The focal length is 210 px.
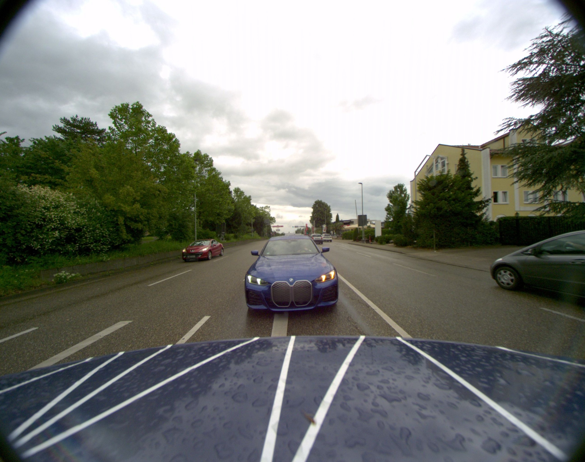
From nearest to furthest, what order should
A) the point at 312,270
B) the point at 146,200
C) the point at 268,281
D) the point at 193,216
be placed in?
the point at 268,281, the point at 312,270, the point at 146,200, the point at 193,216

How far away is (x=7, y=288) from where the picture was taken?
6085mm

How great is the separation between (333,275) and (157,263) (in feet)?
43.0

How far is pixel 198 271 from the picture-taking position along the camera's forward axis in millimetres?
9872

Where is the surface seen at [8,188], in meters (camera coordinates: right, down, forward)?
(-9.38, -1.49, 6.75)

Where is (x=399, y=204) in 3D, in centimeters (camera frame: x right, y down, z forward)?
(2201, -607, 4274)

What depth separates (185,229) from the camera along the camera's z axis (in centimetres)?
1852

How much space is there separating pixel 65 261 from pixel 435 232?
20.6 meters

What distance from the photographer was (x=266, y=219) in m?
70.8

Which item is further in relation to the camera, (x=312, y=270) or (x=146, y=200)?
(x=146, y=200)

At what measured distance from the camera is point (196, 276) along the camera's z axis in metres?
8.62

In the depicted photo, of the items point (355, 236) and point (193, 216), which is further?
point (355, 236)

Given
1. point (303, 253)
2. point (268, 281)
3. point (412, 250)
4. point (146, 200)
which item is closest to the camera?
point (268, 281)

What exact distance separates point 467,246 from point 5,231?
940 inches

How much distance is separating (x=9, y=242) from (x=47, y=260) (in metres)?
1.39

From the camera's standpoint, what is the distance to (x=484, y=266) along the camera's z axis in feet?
31.7

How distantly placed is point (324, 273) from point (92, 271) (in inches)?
419

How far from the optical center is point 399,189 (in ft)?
143

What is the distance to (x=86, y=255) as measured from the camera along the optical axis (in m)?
9.53

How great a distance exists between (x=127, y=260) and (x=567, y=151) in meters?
19.1

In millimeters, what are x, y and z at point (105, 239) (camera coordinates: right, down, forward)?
(-9085, 291, 9909)

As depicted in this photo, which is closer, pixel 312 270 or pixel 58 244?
pixel 312 270

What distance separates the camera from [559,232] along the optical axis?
50.4 ft
